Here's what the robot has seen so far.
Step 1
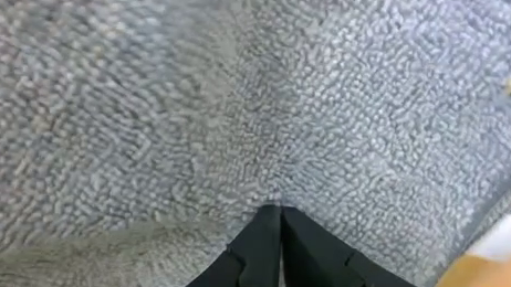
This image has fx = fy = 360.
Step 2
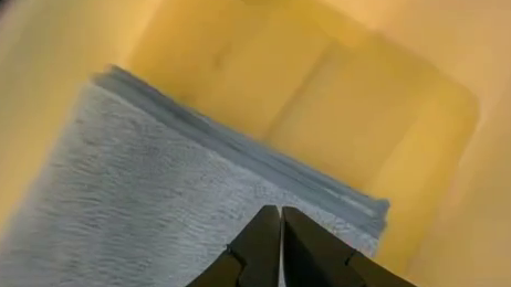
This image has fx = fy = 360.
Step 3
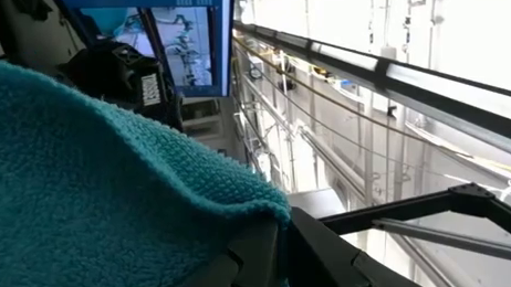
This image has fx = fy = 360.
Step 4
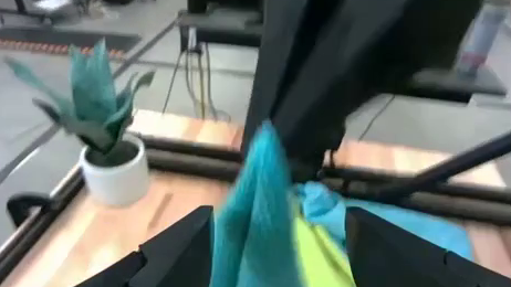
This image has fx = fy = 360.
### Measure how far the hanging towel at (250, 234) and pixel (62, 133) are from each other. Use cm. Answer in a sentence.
It comes to 234.1 centimeters.

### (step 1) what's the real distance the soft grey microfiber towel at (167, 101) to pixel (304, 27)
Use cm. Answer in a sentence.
My estimate is 4.3 centimeters.

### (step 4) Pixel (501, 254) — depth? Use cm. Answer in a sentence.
Pixel (501, 254) sits about 51.8 centimeters away.

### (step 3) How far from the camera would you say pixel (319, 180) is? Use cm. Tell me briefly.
Roughly 480.9 centimeters.

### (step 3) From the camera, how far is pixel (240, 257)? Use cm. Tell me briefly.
Around 7.1 centimeters.

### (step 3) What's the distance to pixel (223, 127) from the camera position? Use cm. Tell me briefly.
472.8 centimeters or so.

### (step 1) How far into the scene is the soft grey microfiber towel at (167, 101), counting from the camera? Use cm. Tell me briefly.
Approximately 9.7 centimeters.

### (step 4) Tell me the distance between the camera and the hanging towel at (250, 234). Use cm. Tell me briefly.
Maybe 11.1 centimeters.

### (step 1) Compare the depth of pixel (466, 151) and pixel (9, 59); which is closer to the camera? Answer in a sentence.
Pixel (9, 59) is closer.

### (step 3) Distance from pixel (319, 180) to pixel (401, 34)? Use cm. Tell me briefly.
Roughly 246.7 centimeters.

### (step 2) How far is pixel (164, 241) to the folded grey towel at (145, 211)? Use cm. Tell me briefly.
Roughly 1.4 centimeters.

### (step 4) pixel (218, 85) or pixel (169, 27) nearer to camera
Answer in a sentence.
Pixel (218, 85) sits closer.

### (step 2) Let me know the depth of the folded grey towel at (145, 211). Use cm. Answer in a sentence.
The folded grey towel at (145, 211) sits about 14.4 centimeters away.

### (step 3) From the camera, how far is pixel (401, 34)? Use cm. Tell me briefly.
Looks like 273.5 centimeters.

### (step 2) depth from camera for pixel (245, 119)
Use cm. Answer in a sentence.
Its depth is about 17.2 centimeters.

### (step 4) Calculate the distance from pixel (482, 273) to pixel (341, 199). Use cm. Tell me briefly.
Just about 49.2 centimeters.

